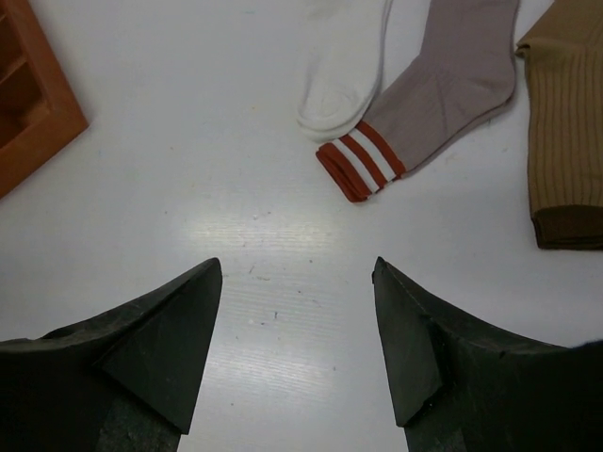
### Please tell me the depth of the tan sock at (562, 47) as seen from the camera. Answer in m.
0.315 metres

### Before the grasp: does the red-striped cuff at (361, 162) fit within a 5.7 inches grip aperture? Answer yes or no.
yes

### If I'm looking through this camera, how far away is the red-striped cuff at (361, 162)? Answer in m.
0.351 metres

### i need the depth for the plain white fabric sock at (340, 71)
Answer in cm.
37.6 centimetres

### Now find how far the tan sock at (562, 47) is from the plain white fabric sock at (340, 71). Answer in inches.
7.7 inches

